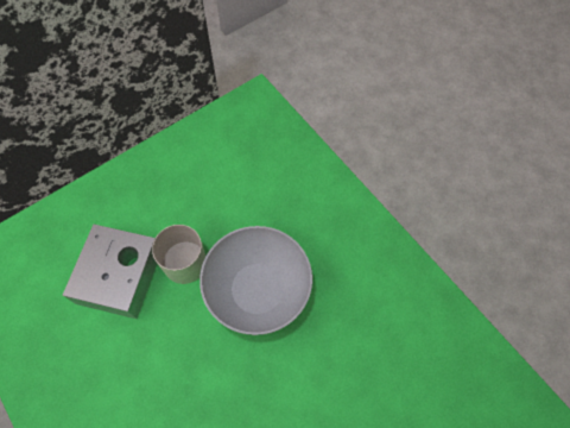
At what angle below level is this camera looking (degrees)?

About 65 degrees.

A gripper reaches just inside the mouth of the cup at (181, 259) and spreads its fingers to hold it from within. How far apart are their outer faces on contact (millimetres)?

About 76 mm.

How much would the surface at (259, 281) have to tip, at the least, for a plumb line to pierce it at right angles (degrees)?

About 0 degrees.

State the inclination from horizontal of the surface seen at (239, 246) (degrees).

About 53 degrees.

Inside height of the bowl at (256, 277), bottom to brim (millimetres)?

About 60 mm.

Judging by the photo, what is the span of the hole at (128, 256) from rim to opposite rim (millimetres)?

About 34 mm.

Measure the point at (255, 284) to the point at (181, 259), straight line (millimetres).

About 138 mm.

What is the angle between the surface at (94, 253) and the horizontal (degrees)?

About 0 degrees.

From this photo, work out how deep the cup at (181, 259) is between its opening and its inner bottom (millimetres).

About 72 mm.

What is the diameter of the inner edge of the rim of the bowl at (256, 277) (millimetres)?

About 171 mm.

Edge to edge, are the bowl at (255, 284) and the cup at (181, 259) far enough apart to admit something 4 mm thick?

Yes.

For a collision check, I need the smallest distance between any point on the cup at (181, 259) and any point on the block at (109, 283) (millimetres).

About 9 mm.

